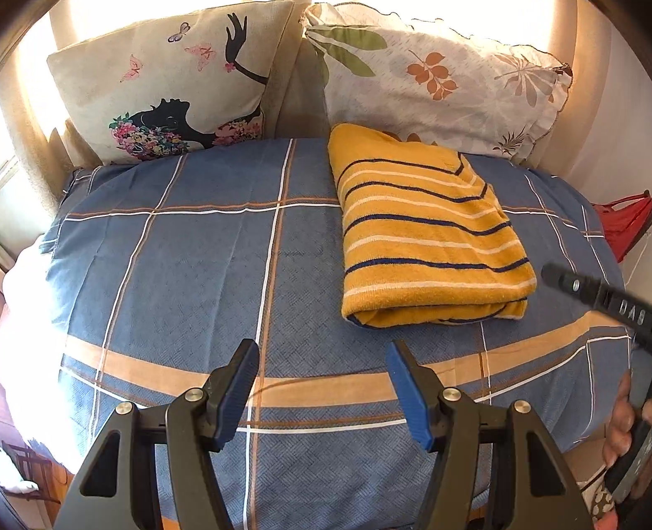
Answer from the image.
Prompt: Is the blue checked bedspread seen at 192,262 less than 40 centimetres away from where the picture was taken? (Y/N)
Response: Y

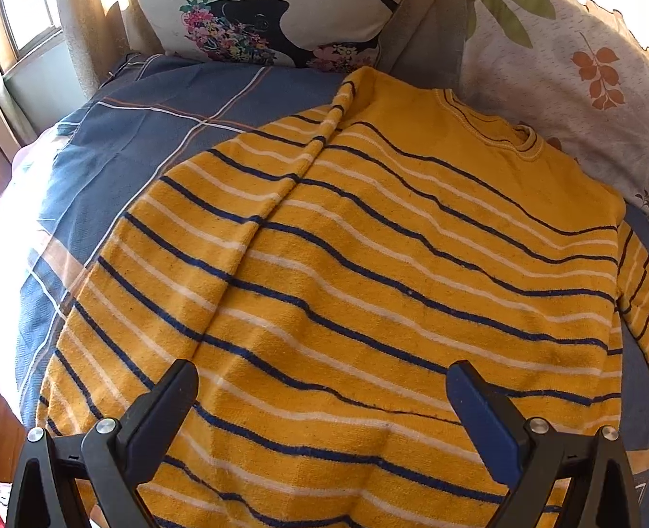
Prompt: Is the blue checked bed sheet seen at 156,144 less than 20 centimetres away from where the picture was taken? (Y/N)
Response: N

